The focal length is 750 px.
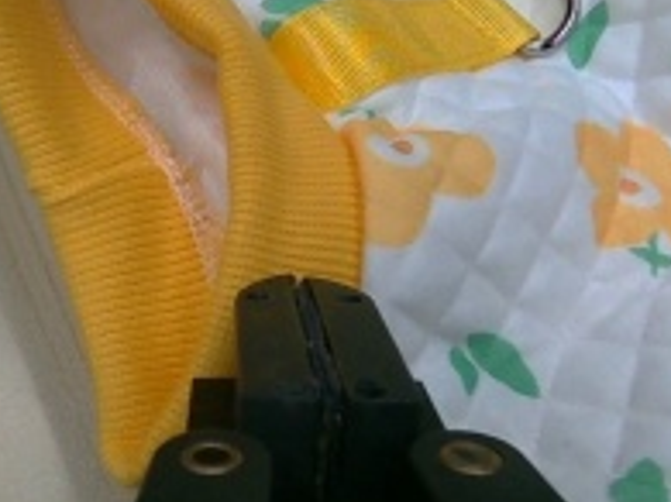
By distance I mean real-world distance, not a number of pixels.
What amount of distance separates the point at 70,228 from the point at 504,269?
0.192 feet

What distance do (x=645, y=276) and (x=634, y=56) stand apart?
0.050 metres

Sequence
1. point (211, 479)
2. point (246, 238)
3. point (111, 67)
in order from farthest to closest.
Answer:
point (111, 67), point (246, 238), point (211, 479)

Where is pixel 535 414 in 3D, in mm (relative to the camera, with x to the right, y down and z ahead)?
(25, 21, 98)

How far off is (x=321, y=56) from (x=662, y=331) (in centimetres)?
6.1

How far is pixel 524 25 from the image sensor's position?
0.140m

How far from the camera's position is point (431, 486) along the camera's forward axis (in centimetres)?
6.5

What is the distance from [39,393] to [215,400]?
56mm

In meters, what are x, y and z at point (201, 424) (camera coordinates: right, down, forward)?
(-0.015, 0.019, 0.078)

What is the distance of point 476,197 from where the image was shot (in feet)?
0.337

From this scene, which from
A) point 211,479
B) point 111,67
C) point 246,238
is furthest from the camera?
point 111,67

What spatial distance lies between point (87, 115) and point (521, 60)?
0.244ft

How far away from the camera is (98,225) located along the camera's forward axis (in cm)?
9.8

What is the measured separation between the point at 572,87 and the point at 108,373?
0.286 feet

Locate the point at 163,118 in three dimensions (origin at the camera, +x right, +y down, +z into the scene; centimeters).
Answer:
(-2.5, -1.9, 10.7)

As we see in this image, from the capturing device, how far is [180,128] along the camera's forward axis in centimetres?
10.4

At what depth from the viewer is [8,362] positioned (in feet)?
0.410

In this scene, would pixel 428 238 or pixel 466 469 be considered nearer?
pixel 466 469

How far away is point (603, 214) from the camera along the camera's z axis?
0.114 m

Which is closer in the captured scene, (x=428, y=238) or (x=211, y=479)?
(x=211, y=479)

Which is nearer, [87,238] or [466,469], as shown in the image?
[466,469]

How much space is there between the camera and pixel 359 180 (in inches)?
3.94

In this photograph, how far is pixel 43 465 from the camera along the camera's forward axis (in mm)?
117
